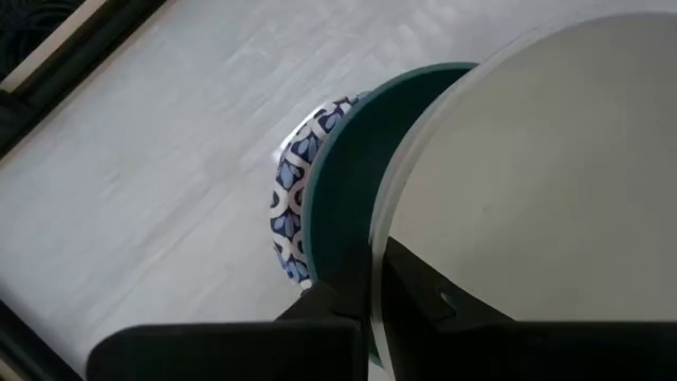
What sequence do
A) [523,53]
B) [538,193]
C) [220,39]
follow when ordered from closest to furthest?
[523,53], [538,193], [220,39]

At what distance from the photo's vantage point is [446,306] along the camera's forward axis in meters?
0.063

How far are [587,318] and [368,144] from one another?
0.377ft

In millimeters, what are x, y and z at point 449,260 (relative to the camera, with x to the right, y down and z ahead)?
(38, 24, 121)

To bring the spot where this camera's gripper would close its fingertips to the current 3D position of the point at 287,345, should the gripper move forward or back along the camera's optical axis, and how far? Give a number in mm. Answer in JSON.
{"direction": "back", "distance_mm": 74}

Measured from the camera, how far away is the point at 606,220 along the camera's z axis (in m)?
0.131

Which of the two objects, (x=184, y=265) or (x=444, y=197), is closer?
(x=444, y=197)

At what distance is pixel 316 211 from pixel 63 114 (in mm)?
288

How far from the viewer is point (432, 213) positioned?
0.115 metres

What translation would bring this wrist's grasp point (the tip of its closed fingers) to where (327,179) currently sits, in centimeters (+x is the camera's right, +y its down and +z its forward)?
(-1.6, -2.6, 4.3)

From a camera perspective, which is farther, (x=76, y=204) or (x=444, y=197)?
(x=76, y=204)

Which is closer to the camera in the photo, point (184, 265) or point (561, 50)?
point (561, 50)

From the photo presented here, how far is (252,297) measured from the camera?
31.3 cm

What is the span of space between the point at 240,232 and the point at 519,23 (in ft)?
1.030

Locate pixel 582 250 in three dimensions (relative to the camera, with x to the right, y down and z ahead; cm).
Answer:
(9.4, 2.2, 13.3)

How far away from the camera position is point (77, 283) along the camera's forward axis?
30.7cm

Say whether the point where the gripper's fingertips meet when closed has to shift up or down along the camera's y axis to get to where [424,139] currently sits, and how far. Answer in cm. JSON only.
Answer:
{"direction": "up", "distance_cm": 3.5}

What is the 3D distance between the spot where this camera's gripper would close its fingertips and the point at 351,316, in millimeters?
50

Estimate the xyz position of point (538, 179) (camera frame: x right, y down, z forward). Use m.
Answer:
(0.072, -0.005, 0.124)

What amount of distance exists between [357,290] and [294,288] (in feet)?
0.844

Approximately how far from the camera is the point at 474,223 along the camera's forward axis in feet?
0.402

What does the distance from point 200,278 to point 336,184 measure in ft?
0.699

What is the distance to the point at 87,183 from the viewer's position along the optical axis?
11.94 inches

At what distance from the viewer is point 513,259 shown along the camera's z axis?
0.129 m

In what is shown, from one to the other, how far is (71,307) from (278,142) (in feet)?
0.791

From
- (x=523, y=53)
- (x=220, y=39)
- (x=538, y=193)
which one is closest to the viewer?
(x=523, y=53)

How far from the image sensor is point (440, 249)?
0.392 feet
